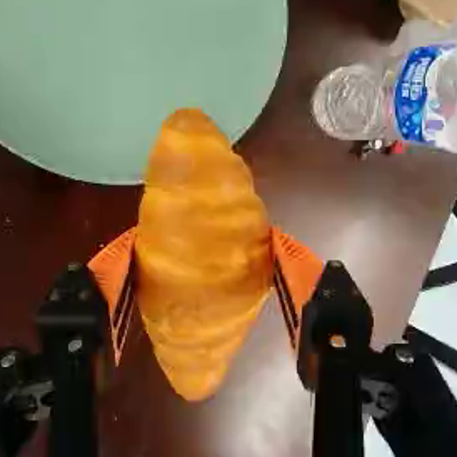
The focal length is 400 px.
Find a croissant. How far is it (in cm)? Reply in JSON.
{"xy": [205, 266], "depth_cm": 16.2}
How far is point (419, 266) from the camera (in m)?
0.406
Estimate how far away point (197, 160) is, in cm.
16.4
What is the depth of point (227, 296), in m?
0.166
